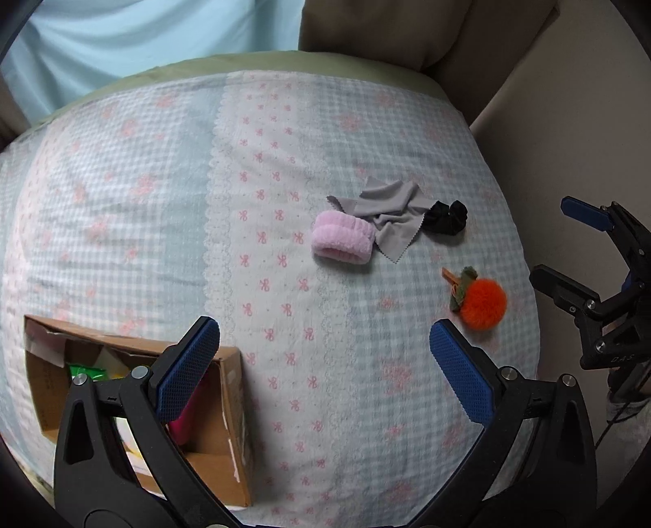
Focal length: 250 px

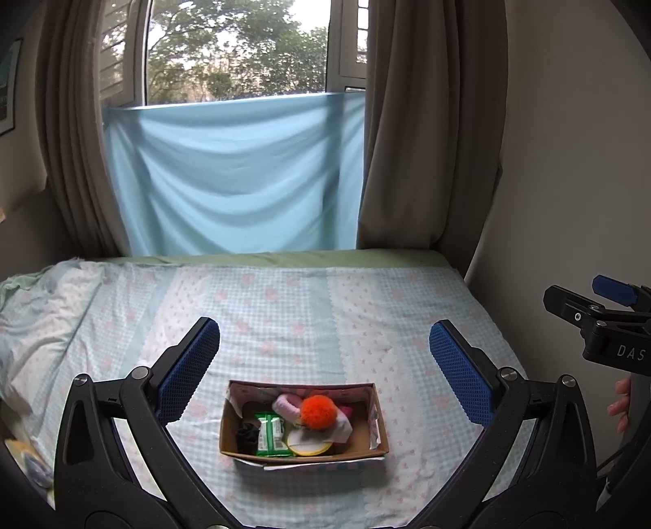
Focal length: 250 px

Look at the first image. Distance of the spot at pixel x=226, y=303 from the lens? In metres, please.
I'd estimate 0.28 meters.
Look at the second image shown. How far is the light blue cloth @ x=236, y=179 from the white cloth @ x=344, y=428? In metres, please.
About 1.00 meters, straight-line.
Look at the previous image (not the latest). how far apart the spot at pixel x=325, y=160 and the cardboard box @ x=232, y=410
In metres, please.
It comes to 0.34 meters.
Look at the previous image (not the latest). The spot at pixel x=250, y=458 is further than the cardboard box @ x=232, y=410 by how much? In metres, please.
Depth difference is 0.03 meters.
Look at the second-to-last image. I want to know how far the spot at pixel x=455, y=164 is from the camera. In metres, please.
It's roughly 0.40 meters from the lens.
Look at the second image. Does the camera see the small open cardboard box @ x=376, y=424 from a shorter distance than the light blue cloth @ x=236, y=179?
yep
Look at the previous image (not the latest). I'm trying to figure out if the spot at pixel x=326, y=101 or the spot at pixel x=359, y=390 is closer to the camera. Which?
I'd say the spot at pixel x=359, y=390.
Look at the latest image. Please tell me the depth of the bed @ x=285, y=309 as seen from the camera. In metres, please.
It's about 0.76 meters away.
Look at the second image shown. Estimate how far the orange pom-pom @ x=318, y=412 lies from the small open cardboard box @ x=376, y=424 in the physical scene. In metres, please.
Approximately 0.12 meters.
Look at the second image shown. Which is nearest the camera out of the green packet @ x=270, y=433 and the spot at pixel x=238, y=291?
I'd say the green packet @ x=270, y=433.
